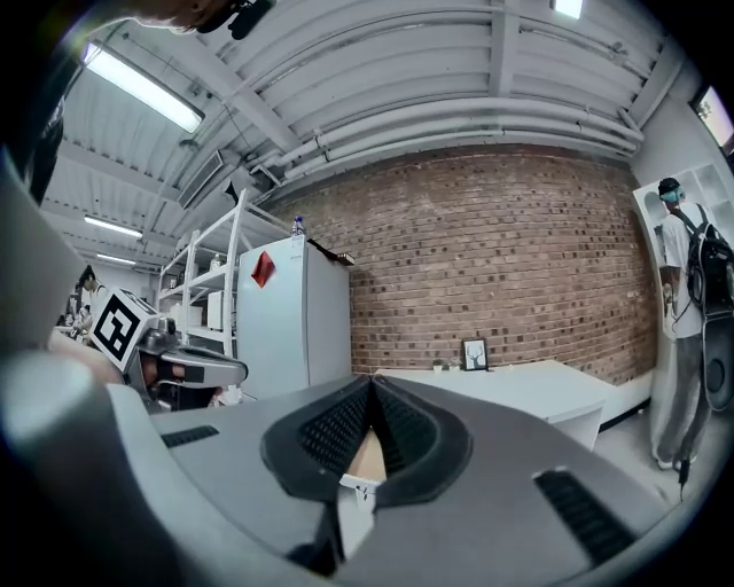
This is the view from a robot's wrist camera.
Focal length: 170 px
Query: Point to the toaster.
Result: I don't see a toaster.
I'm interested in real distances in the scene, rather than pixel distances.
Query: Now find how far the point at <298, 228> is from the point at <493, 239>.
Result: Around 126.2 centimeters.
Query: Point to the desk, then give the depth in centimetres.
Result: <515, 384>, 65.3 centimeters
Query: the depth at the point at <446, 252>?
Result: Around 114.3 centimeters.
